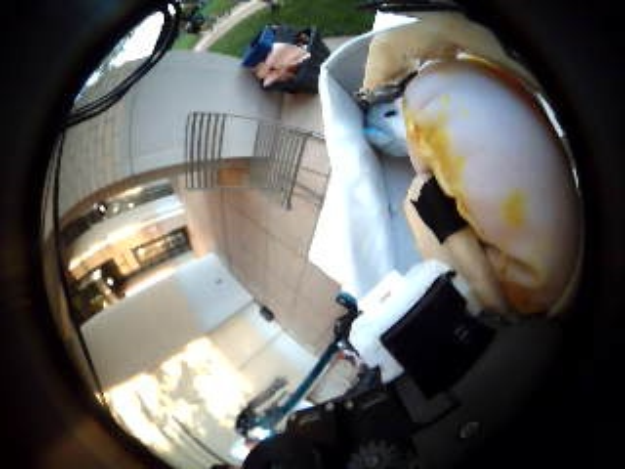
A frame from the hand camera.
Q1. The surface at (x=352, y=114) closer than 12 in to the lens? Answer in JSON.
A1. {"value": true}

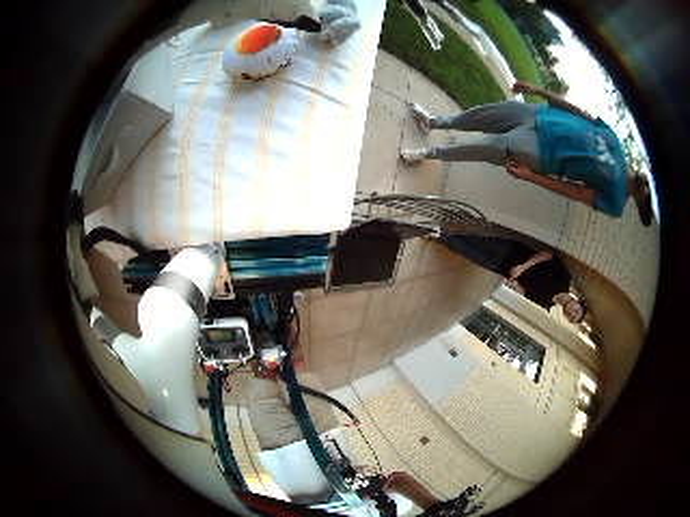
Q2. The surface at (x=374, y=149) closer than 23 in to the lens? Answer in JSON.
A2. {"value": false}

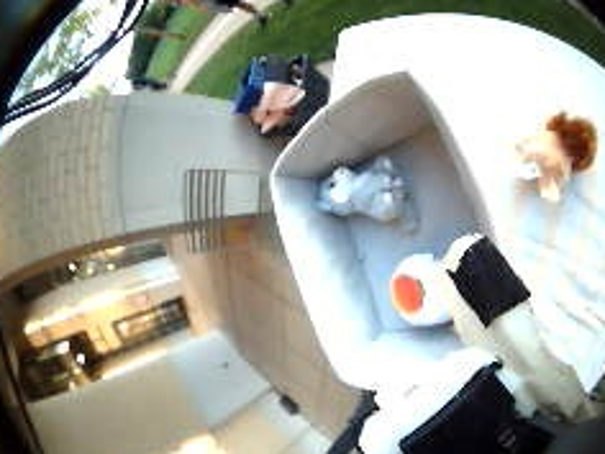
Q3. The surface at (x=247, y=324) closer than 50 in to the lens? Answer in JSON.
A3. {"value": false}

